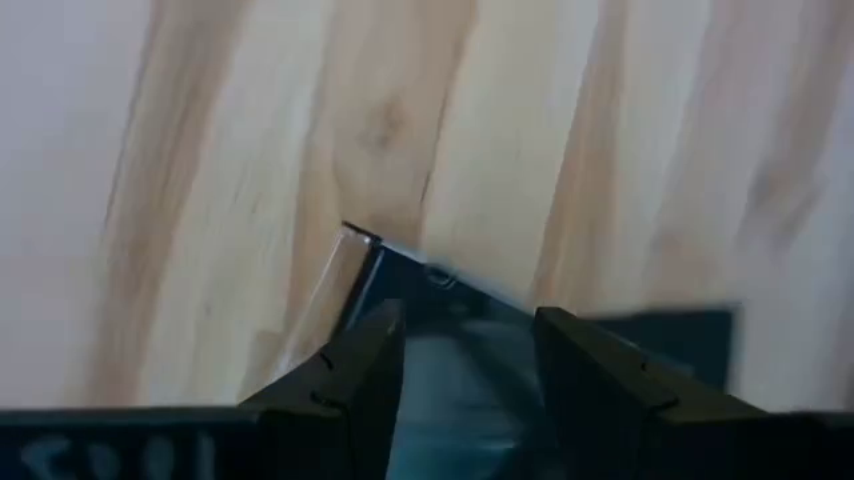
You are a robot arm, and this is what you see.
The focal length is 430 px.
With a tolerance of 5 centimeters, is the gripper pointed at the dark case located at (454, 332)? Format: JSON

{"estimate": true}

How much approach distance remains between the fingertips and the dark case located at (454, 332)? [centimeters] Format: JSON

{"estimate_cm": 4.4}

